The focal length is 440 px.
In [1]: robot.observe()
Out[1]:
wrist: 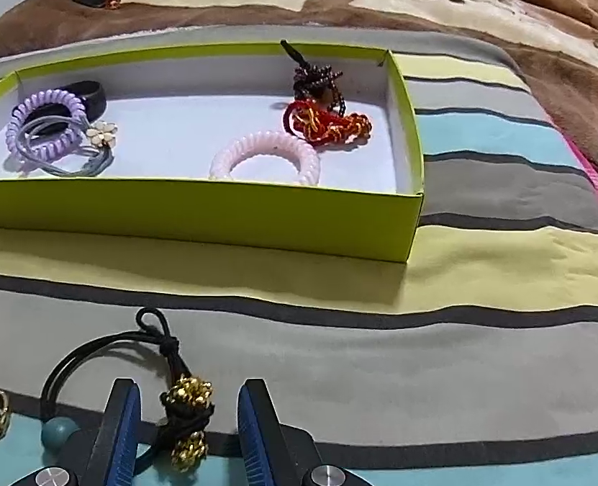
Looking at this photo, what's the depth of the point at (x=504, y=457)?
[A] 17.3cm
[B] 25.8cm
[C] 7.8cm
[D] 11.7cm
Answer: [D] 11.7cm
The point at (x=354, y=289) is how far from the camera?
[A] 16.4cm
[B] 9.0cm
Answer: [A] 16.4cm
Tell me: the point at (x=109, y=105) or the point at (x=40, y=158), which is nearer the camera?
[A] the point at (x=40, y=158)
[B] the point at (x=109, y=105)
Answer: [A] the point at (x=40, y=158)
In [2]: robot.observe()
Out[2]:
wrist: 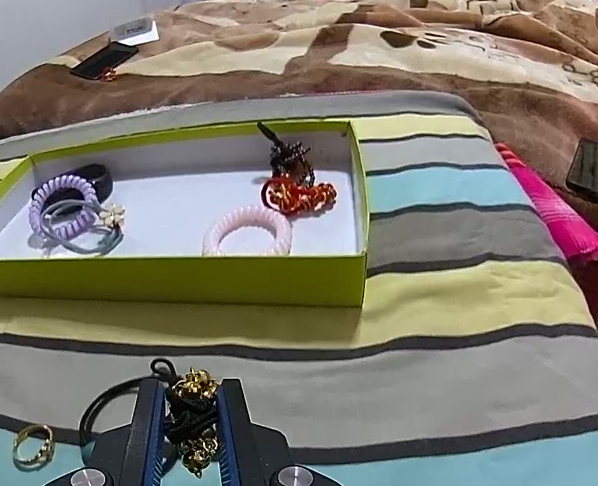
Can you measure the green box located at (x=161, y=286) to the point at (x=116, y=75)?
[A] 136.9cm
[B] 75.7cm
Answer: [B] 75.7cm
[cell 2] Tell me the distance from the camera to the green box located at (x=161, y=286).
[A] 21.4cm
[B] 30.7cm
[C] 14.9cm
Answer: [A] 21.4cm
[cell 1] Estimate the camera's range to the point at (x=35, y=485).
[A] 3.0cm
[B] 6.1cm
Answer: [B] 6.1cm
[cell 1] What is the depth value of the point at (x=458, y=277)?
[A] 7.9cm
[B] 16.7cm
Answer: [B] 16.7cm
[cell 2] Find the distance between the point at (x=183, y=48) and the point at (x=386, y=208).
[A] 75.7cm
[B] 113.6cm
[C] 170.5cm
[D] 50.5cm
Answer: [A] 75.7cm
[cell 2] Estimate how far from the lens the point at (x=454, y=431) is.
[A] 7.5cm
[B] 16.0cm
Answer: [B] 16.0cm
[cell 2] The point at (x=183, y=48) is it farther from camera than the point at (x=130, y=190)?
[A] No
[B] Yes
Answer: [B] Yes
